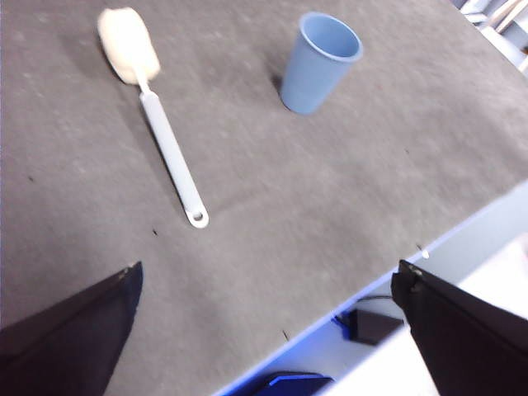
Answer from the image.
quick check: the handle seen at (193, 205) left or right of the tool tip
left
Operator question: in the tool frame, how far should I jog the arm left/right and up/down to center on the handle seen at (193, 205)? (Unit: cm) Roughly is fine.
left 8 centimeters / down 7 centimeters
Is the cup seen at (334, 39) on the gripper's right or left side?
right
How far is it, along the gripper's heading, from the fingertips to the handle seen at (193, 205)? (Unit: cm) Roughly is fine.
24 centimeters
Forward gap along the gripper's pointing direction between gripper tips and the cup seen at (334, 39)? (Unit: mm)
416 millimeters
